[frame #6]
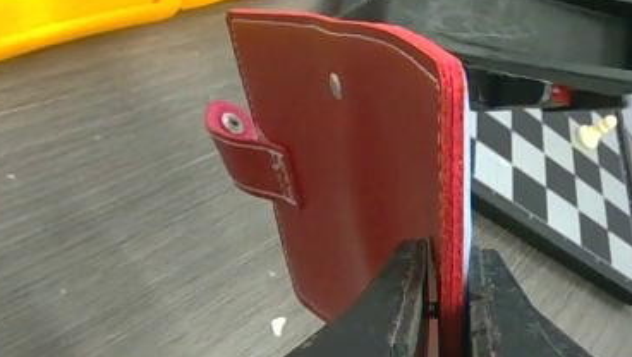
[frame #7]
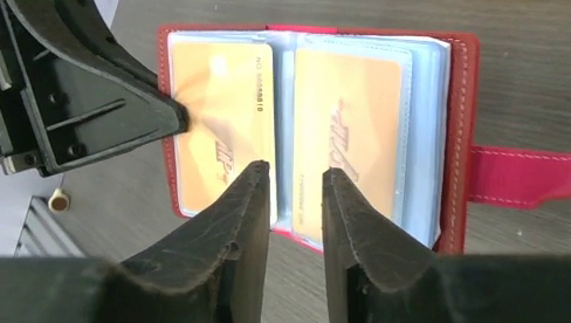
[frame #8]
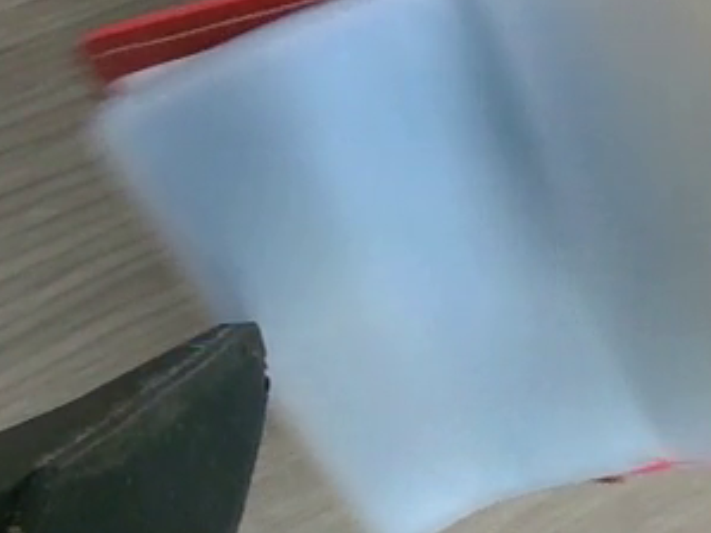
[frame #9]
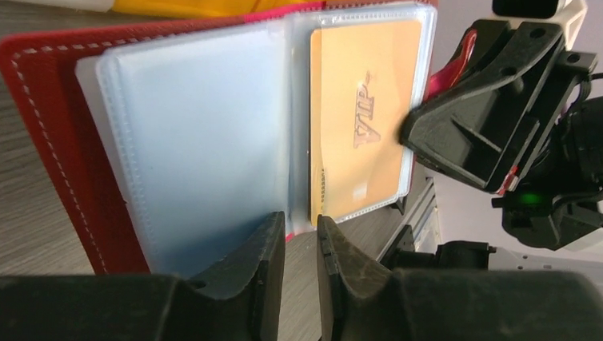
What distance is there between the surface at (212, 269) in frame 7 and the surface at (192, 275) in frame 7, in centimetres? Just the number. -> 0.3
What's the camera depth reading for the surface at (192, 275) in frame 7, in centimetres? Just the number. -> 7.0
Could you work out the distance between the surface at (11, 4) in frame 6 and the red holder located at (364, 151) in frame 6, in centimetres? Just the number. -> 21.3
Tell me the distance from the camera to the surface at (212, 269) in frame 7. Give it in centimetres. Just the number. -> 7.1
